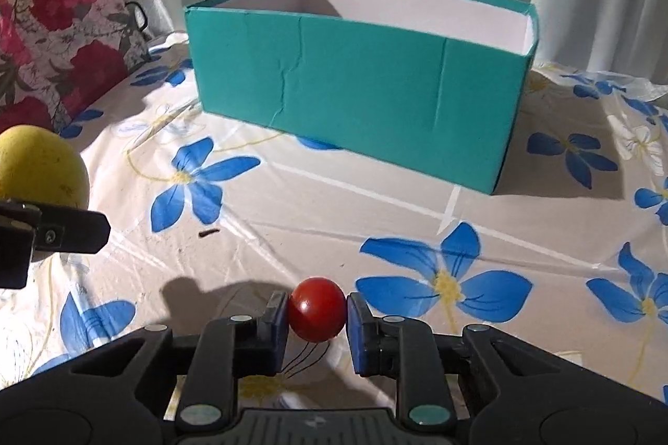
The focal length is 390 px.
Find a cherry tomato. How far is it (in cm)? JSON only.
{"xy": [316, 309], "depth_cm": 13.1}
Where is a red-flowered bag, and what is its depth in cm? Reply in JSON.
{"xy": [24, 41], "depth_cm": 33.5}
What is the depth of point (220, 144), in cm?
32.9
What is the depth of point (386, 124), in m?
0.277
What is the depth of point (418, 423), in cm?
5.4
